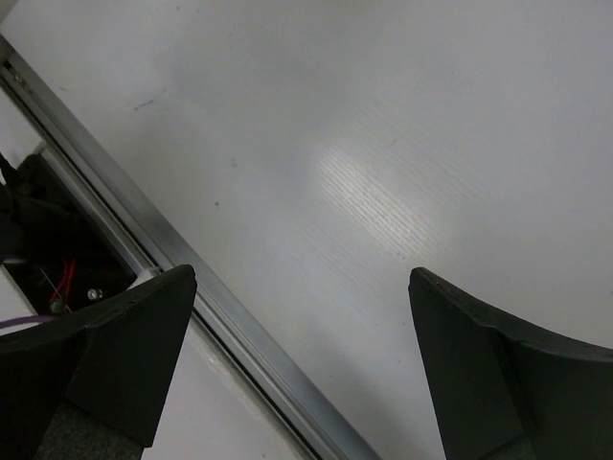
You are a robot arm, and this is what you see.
<question>Find the distance between the surface at (586,57) and the camera. Answer in centimeters.</question>
<answer>27.4 centimetres</answer>
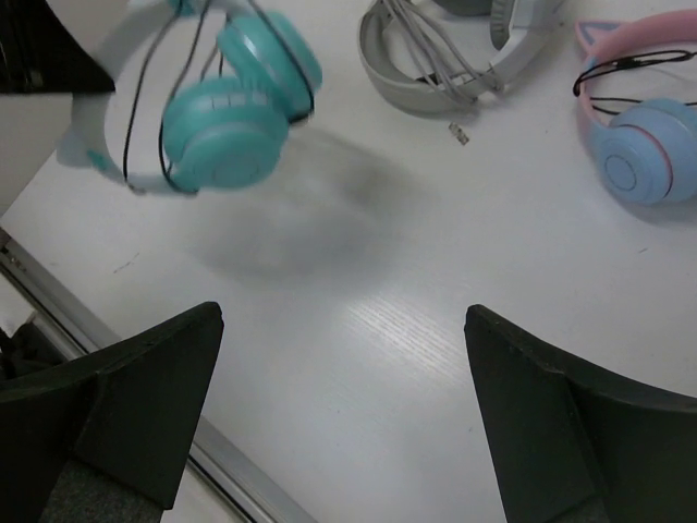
<question>Find the distance between the surface at (181,77) and the camera. Answer in centimeters.</question>
<answer>60.6 centimetres</answer>
